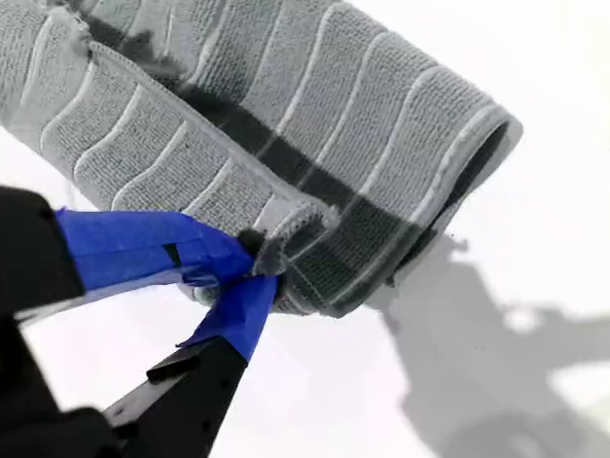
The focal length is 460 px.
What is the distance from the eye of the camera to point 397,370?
0.678 feet

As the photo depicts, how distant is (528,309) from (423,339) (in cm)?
4.4

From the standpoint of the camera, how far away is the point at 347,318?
217mm

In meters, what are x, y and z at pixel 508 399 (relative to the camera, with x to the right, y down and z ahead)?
(0.080, 0.067, 0.183)

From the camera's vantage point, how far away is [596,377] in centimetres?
16.5

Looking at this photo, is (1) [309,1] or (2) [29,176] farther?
(2) [29,176]

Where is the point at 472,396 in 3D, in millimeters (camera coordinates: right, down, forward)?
(69, 69, 191)

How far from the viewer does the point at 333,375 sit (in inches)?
8.92

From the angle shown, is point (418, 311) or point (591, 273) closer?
point (591, 273)

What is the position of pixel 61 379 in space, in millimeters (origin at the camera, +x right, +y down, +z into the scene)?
(-193, 119, 371)

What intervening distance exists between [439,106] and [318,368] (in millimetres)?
138

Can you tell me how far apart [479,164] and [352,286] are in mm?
65

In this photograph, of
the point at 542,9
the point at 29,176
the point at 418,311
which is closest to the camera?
the point at 542,9

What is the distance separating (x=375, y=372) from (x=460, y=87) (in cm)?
12.7

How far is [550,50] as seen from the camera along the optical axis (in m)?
0.154

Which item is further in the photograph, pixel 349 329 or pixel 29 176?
pixel 29 176

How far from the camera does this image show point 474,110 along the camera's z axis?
6.23 inches

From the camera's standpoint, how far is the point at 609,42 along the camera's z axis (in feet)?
0.476

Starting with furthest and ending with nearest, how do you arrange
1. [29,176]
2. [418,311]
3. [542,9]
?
[29,176] > [418,311] > [542,9]

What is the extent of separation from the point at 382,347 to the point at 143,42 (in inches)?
6.80

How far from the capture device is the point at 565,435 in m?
0.174

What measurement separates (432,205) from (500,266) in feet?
0.118

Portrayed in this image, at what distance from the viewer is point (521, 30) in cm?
15.7
